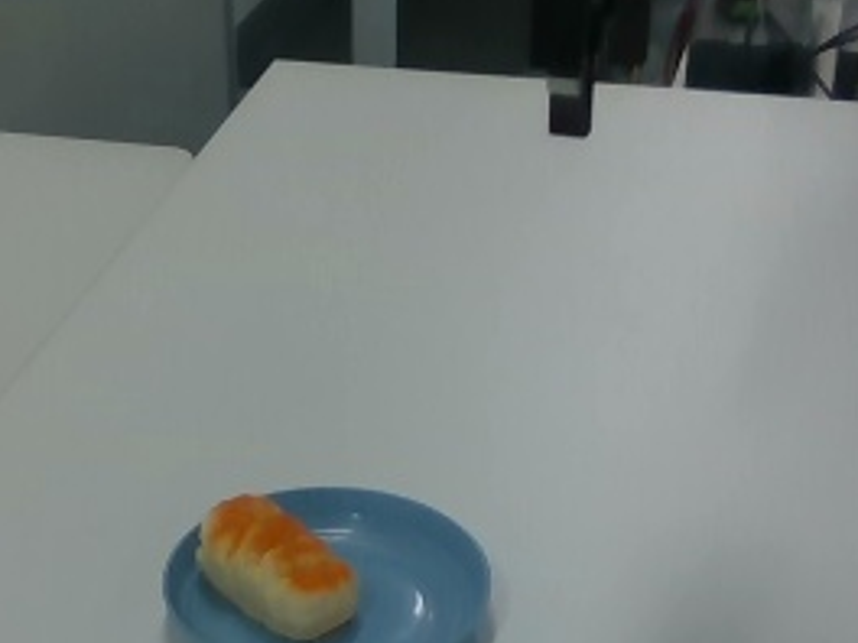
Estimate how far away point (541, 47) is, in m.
0.99
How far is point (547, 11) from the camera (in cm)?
97.4
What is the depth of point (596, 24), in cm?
99.4
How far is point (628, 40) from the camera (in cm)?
108.4
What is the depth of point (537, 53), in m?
0.99
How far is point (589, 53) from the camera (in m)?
1.00
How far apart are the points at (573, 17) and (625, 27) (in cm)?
12.7
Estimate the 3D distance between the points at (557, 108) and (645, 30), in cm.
10.1
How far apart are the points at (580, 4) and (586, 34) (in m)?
0.03
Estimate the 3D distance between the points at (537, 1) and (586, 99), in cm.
6.5
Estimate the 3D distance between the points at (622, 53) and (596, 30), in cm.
10.1
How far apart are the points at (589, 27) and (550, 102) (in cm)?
4.2
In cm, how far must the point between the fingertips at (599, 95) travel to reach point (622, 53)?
4.3
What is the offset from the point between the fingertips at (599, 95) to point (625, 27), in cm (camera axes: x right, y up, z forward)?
1.8, 4.1, 1.6
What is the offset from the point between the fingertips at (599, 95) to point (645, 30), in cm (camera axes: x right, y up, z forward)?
2.7, 3.8, 1.1
